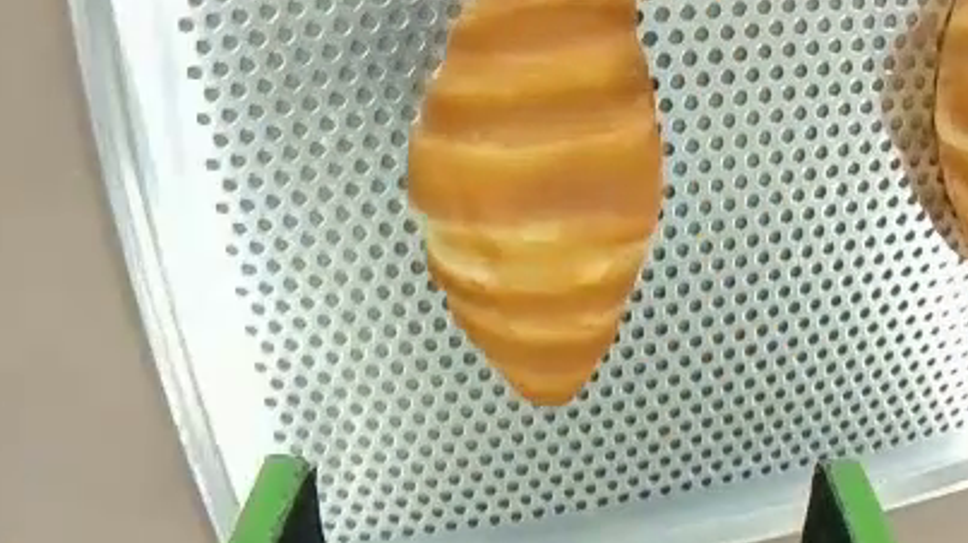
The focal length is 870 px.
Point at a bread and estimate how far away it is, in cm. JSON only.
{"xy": [532, 152], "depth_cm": 21.6}
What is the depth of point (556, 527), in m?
0.32
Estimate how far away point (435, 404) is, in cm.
28.8
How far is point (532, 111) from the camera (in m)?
0.22
